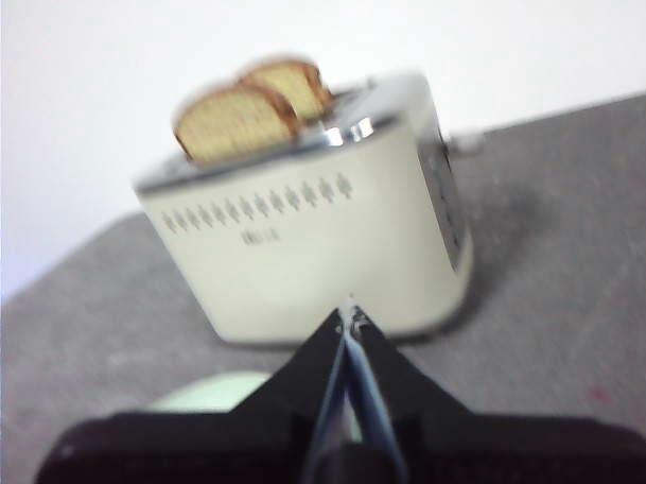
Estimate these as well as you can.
in-hand camera vertical offset from the gripper axis to the bread seen at (241, 118) - 2.1 cm up
the bread seen at (241, 118) left/right of gripper - left
remaining end effector advance to the boxy cream toaster - 19.7 cm
the boxy cream toaster L-R distance from jaws - 0.8 cm left
